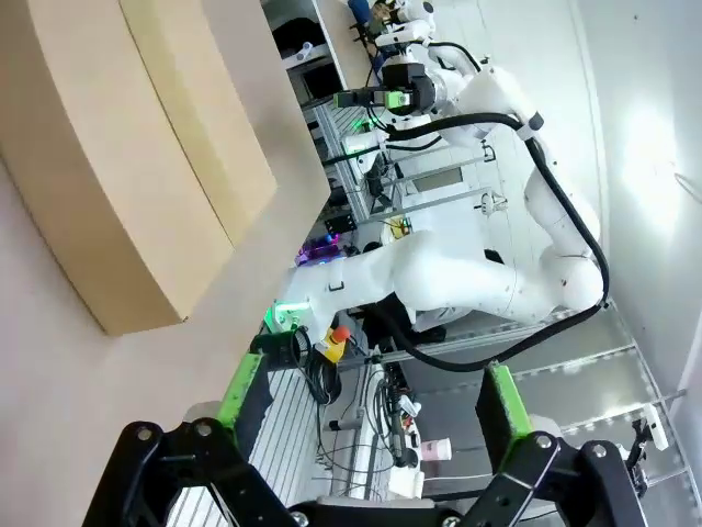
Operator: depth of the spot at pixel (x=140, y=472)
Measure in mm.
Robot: 76 mm
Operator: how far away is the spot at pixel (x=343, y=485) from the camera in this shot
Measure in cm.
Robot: 85.0 cm
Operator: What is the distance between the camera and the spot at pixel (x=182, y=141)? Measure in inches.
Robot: 12.5 in
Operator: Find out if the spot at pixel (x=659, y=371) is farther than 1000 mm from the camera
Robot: Yes
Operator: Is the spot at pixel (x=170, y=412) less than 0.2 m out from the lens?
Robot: No
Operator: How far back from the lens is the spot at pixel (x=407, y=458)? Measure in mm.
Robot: 1129 mm
